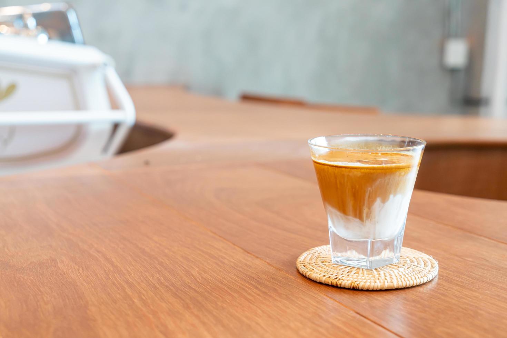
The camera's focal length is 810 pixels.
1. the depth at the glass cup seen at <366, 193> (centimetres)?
55.6 centimetres
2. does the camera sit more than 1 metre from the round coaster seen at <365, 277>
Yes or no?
no
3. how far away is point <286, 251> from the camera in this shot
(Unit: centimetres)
63.6 centimetres
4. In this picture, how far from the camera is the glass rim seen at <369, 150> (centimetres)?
55.7 centimetres
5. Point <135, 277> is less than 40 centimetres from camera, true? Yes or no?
no
